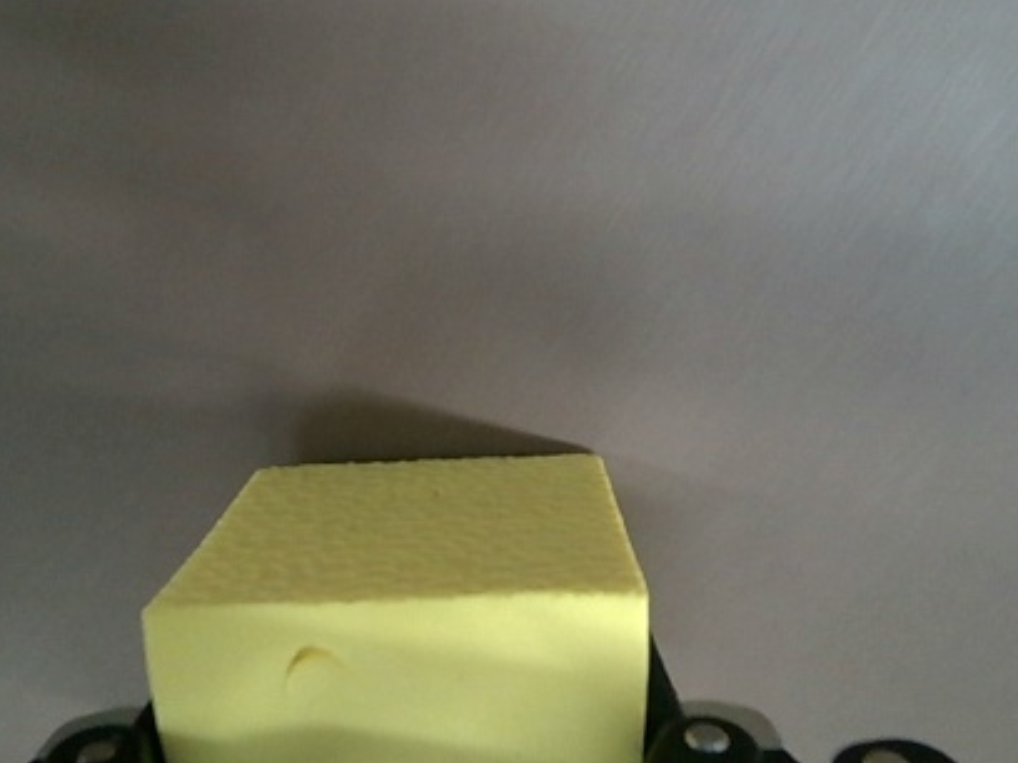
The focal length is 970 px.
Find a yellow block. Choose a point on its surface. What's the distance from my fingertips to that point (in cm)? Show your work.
Where the fingertips would meet: pixel (426, 646), depth ≈ 16.4 cm
Yellow block: pixel (397, 652), depth ≈ 11.0 cm
Forward = object depth − fingertip depth = 11.0 − 16.4 = -5.4 cm
Right of the fingertips ≈ 0.0 cm
Down from the fingertips ≈ -1.9 cm
Distance = √(forward² + right² + down²) = √((-5.4)² + 0.0² + (-1.9)²) = 5.7 cm
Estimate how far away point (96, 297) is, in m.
0.17
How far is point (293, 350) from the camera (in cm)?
16.8
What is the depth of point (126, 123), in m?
0.16
